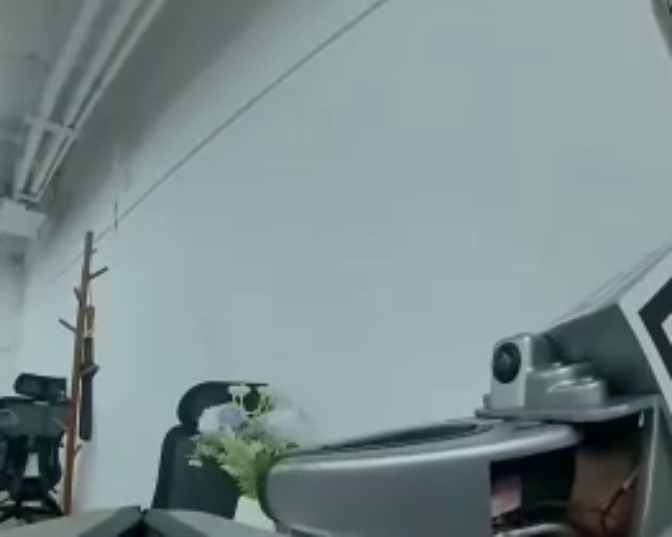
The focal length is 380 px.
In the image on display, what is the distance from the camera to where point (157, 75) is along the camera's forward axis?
203.1 cm

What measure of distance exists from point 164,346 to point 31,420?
1.203 meters

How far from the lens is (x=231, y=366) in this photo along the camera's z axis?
121.2 centimetres

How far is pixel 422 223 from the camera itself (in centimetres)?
91.7

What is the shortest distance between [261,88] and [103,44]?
941 mm

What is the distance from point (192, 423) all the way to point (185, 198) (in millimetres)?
1003

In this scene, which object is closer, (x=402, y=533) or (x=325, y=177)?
(x=402, y=533)

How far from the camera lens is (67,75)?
1708 millimetres

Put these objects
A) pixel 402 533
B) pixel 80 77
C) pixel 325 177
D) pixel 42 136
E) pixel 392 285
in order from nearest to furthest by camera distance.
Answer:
pixel 402 533, pixel 392 285, pixel 325 177, pixel 80 77, pixel 42 136

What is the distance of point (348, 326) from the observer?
98.0cm

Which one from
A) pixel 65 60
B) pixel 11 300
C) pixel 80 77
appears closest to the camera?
pixel 65 60

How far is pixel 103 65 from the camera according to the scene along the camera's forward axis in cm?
165.5

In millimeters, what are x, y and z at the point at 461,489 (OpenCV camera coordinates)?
(38, 57, 103)

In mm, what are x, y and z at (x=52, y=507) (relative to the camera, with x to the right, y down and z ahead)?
(-1820, 1731, 1866)

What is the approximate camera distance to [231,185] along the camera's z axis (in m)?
1.402

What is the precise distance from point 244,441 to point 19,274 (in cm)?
581.9

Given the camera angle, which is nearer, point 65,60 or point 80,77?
point 65,60

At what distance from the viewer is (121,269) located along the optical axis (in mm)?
1975

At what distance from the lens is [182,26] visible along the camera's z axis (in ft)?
6.253

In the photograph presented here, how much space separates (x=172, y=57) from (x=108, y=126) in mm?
1012

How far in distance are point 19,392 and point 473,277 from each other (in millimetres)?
2275

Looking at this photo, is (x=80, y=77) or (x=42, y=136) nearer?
(x=80, y=77)

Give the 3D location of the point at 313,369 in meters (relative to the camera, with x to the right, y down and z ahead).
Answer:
(-0.050, 0.260, 1.014)
